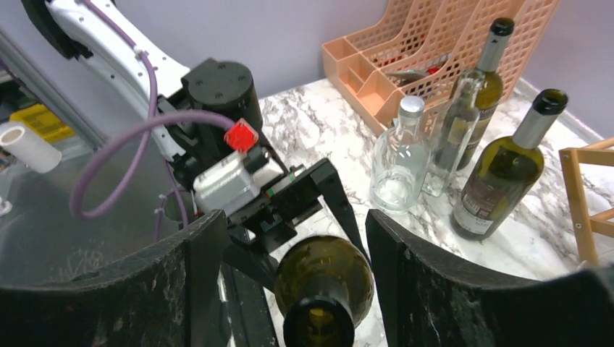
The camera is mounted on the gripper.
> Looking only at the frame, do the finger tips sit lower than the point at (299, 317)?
No.
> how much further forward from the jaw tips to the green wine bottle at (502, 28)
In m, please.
Something like 0.331 meters.
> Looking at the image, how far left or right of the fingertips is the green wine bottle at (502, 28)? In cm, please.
26.1 centimeters right or so.
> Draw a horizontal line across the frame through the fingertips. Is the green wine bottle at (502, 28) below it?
No.
